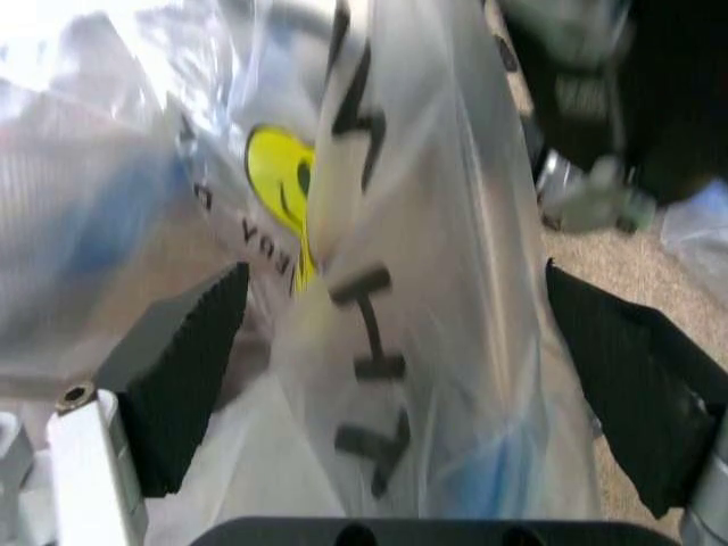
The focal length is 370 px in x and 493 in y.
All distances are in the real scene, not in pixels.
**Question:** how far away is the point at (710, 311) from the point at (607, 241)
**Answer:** Somewhere around 11.0 centimetres.

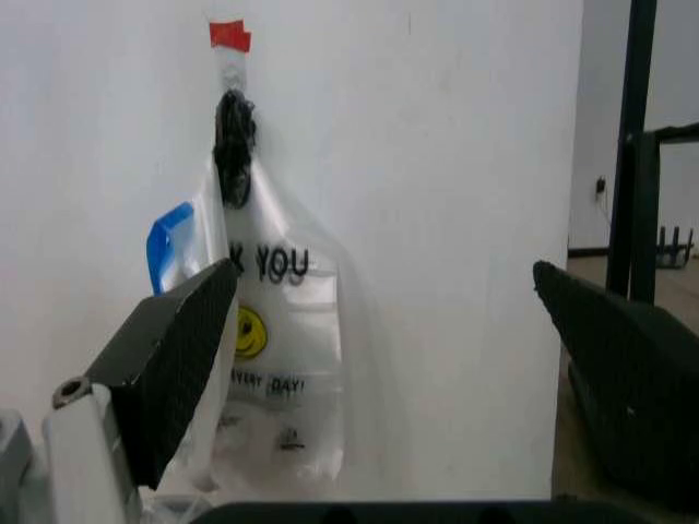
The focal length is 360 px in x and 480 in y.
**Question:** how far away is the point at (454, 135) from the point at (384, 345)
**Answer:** Somewhere around 26.5 centimetres.

